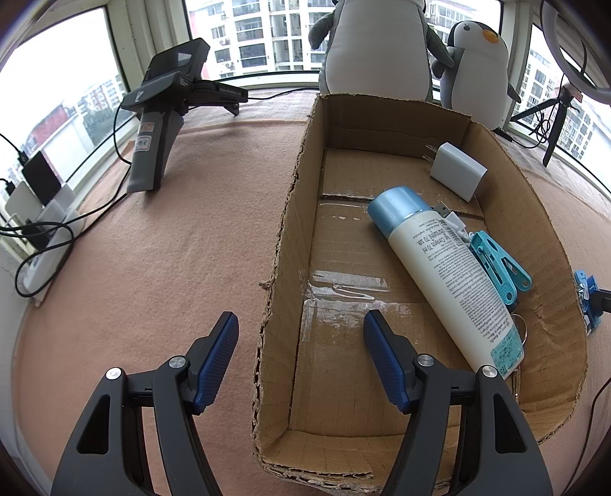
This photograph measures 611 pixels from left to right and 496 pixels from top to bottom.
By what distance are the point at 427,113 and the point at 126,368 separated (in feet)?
1.099

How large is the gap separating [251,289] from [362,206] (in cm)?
10.6

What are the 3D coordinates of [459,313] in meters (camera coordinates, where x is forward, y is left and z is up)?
(0.106, -0.085, -0.032)

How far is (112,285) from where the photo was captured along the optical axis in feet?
0.512

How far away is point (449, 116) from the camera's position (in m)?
0.168

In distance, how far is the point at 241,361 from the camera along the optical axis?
121 mm

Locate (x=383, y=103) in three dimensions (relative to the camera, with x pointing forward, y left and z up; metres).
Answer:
(0.173, -0.072, 0.139)

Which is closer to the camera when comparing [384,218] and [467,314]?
[467,314]

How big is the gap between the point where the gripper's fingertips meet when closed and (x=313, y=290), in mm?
21

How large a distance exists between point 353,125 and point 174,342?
237 millimetres

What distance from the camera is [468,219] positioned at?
16.9 cm

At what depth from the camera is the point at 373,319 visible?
0.113 m

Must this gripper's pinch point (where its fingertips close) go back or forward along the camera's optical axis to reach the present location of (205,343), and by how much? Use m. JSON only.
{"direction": "back", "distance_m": 0.044}

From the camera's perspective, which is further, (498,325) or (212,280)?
(212,280)

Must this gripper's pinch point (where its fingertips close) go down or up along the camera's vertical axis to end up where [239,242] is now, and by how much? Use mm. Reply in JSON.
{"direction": "up", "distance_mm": 44}

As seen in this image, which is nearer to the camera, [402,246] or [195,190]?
[402,246]

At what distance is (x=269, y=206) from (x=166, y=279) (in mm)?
99

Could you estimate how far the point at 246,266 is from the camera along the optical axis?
0.507 ft

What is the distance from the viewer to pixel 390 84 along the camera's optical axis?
236 mm

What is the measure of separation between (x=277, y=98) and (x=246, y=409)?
0.411m

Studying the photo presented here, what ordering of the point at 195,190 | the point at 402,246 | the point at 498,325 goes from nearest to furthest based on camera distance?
the point at 498,325
the point at 402,246
the point at 195,190

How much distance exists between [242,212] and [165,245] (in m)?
0.072

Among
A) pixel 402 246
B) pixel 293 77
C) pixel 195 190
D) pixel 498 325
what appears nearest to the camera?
pixel 498 325

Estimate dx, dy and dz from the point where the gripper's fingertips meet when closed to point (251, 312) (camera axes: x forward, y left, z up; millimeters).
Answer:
(6, 32, 0)

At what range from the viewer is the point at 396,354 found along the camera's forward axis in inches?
3.25

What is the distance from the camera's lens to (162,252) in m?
0.169

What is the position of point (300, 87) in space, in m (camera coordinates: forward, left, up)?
(0.359, 0.008, 0.316)
